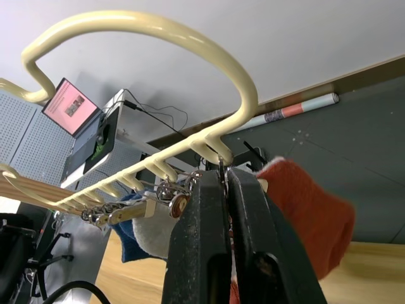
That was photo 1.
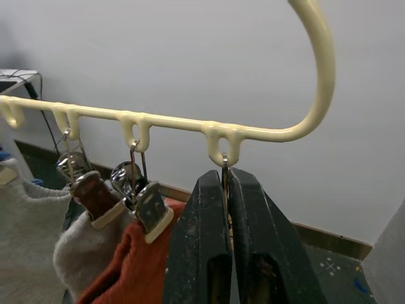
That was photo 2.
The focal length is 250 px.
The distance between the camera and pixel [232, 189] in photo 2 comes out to 0.088 metres.
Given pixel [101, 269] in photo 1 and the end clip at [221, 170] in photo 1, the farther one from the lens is pixel [101, 269] in photo 1.
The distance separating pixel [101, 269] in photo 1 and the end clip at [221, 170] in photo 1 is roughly 0.674 metres.
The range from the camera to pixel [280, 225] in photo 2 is 0.068 metres.
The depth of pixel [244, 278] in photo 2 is 0.064 metres.
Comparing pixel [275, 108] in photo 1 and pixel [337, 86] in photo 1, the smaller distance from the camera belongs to pixel [337, 86] in photo 1.
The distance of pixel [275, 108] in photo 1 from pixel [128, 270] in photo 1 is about 0.983 metres.
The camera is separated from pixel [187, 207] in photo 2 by 0.077 metres.
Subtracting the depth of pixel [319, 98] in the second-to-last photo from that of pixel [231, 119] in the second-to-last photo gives -0.976 metres.
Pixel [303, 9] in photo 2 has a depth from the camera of 0.076 metres.
